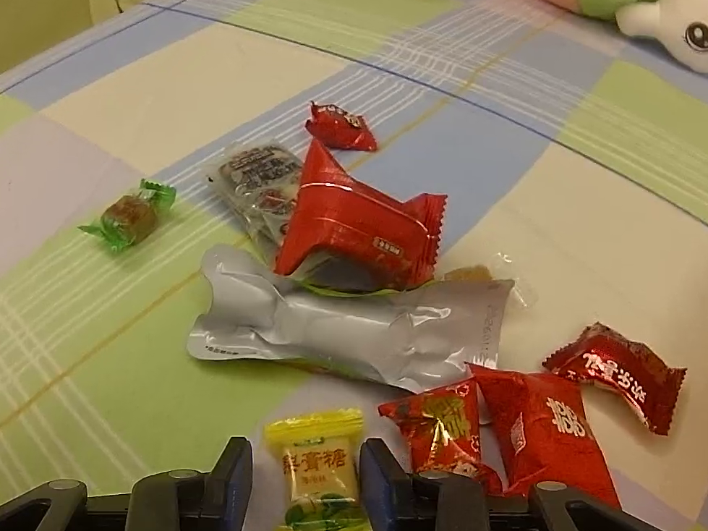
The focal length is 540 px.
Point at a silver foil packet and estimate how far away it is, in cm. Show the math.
Position in the image: (416, 338)
Opposite edges: (211, 305), (497, 340)
Span in pixels = sqrt((497 - 211)**2 + (340 - 305)**2) = 288 px
Real span ~ 9.6 cm
Depth = focal length * real span / span in pixels = 540 * 9.6 / 288 = 18.0 cm
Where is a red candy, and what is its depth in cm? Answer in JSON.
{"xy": [602, 358], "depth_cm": 16.8}
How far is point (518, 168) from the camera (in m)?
0.255
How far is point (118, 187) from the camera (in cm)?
26.0
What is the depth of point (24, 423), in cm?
17.7
